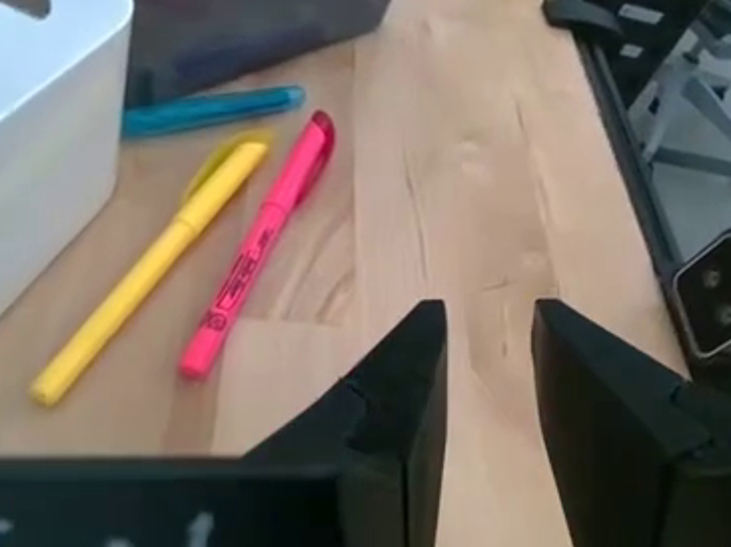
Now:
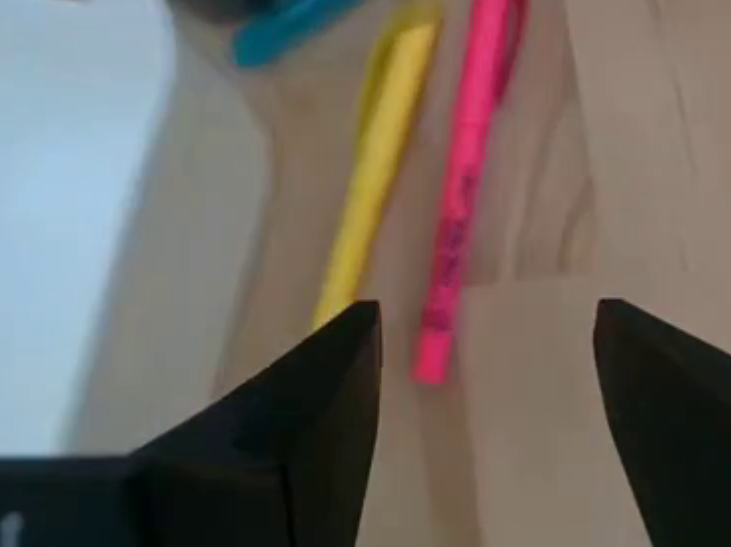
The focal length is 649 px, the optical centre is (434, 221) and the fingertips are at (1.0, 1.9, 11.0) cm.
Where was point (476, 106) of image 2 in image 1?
[283, 195]
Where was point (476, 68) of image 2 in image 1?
[289, 176]
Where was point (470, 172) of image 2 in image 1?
[268, 232]
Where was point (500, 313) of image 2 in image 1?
[264, 341]
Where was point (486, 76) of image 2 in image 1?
[295, 182]
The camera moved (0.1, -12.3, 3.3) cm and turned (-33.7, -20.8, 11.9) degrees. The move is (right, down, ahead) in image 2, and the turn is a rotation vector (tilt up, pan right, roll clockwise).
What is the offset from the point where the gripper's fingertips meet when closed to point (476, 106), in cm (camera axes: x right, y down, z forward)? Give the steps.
In image 1: (283, 195)
Lens distortion: small
Corrected for the turn = (283, 195) rotated by (33.7, 20.8, -11.9) degrees = (472, -231)
Parallax in y = -231 - 106 = -337 px
Pixels from centre = -231 - 221 = -452 px
Depth = (focal length · move down - pixels from centre · move ahead) / parallax = (649 · (-12.3) - (-452) · 3.3) / (-337) = (-7982.7 - (-1491.6)) / (-337) = -6491.1 / (-337) = 19.3 cm
Right of the camera = (x - centre x) · depth / focal length = (476 - 434) · 19.3 / 649 = 1.2 cm
Down from the camera = (y - centre y) · depth / focal length = (106 - 221) · 19.3 / 649 = -3.4 cm
From the fingertips = (right, down, depth) - fingertips = (1.2, -3.4, 19.3) - (1.0, 1.9, 11.0) = (0.2, -5.3, 8.3) cm
Between the fingers? no
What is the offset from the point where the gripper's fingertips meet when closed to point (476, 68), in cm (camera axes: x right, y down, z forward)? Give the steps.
In image 1: (289, 176)
Lens distortion: small
Corrected for the turn = (289, 176) rotated by (33.7, 20.8, -11.9) degrees = (472, -261)
Parallax in y = -261 - 68 = -329 px
Pixels from centre = -261 - 221 = -482 px
Depth = (focal length · move down - pixels from centre · move ahead) / parallax = (649 · (-12.3) - (-482) · 3.3) / (-329) = (-7982.7 - (-1590.6)) / (-329) = -6392.1 / (-329) = 19.4 cm
Right of the camera = (x - centre x) · depth / focal length = (476 - 434) · 19.4 / 649 = 1.3 cm
Down from the camera = (y - centre y) · depth / focal length = (68 - 221) · 19.4 / 649 = -4.6 cm
From the fingertips = (right, down, depth) - fingertips = (1.3, -4.6, 19.4) - (1.0, 1.9, 11.0) = (0.3, -6.5, 8.4) cm
Between the fingers? no
